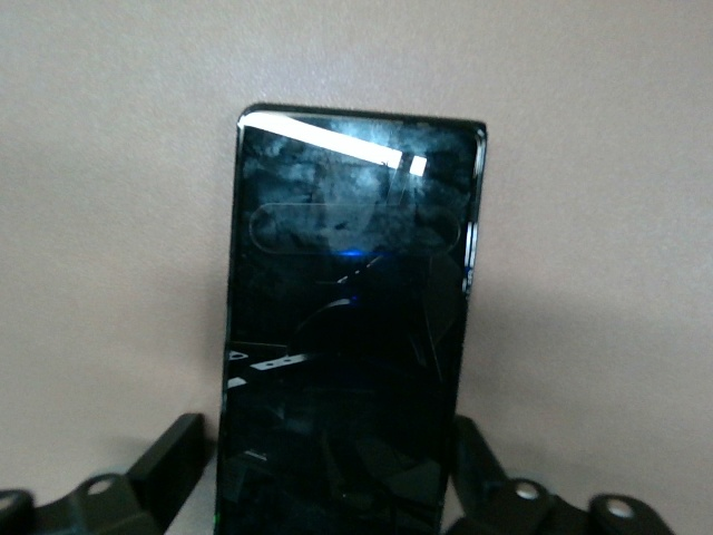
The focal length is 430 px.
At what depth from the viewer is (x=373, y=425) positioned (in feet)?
0.421

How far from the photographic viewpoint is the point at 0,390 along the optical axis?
0.464 feet

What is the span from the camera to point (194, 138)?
13.2 centimetres

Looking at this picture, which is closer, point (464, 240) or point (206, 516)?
point (464, 240)

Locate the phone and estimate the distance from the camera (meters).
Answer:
(351, 313), 0.125 meters

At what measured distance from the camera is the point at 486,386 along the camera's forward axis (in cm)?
14.1

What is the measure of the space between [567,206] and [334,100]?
0.079m

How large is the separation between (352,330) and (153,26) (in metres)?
0.109

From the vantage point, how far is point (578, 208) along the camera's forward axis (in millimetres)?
134

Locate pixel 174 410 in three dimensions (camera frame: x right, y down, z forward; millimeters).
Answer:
(-61, 47, 142)

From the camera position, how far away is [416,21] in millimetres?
128

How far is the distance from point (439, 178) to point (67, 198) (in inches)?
4.53

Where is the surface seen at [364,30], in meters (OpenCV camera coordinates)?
(0.002, -0.071, 0.128)

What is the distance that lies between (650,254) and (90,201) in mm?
178

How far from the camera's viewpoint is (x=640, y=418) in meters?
0.142

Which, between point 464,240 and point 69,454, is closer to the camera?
point 464,240

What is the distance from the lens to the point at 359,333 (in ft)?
0.411
